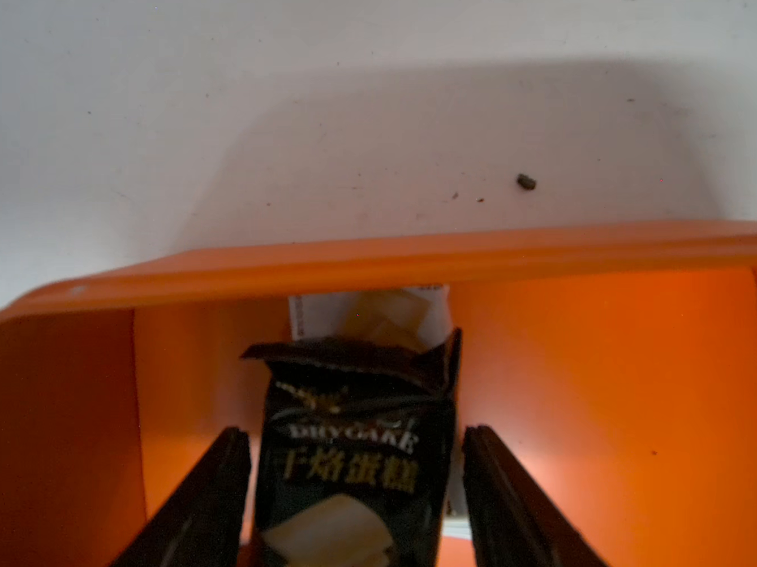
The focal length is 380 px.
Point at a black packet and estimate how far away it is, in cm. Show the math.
Location: (358, 427)
Edge pixels: (258, 462), (452, 450)
Apparent span = sqrt((452 - 258)^2 + (462 - 450)^2) = 194 px
Real span: about 4.2 cm
Distance from the camera = focal length * real span / apparent span = 380 * 4.2 / 194 = 8.2 cm
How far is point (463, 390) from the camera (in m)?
0.113
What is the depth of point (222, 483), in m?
0.075
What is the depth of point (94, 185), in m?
0.116
